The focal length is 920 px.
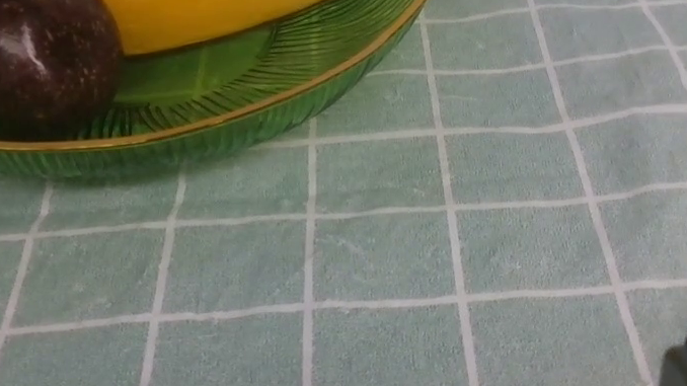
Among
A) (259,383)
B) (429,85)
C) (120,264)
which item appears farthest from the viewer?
(429,85)

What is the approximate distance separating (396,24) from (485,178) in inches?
2.53

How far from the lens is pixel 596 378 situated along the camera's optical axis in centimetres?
25.5

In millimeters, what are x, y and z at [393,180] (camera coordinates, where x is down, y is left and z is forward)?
(-4, -18, 323)

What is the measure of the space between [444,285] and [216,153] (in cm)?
9.5

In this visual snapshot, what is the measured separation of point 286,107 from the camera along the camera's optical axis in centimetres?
30.8

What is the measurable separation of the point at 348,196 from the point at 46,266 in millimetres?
104

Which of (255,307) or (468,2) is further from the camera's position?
(468,2)

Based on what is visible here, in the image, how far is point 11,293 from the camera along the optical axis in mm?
301

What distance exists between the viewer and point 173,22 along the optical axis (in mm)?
378

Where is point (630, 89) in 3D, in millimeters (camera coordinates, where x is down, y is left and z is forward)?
(-39, -109, 348)

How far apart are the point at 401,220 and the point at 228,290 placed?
0.062 m

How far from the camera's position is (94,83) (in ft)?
1.101

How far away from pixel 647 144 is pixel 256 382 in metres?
0.162

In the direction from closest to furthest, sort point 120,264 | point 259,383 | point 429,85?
point 259,383, point 120,264, point 429,85

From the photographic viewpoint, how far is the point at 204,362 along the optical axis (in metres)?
0.273

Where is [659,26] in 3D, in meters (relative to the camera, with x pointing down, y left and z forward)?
(-0.069, -0.130, 0.378)

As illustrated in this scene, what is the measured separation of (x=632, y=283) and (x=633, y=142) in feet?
0.220

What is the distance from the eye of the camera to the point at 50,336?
0.937ft

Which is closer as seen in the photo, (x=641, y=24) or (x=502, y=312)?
(x=502, y=312)

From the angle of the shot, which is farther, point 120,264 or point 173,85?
point 173,85

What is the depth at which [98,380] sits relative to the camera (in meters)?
0.271

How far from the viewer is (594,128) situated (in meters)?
0.333
